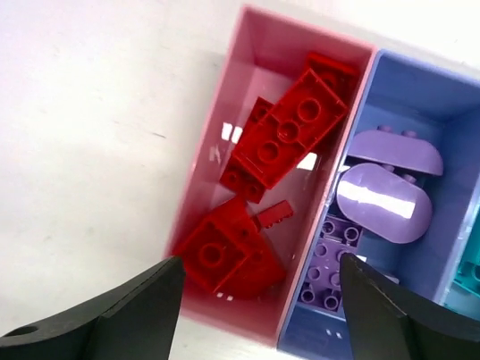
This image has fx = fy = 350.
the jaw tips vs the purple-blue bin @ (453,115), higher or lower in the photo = lower
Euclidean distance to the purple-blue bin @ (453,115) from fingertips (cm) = 16.6
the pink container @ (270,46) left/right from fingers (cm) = 0.4 right
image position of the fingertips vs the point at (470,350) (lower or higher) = higher
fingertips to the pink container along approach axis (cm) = 13.6
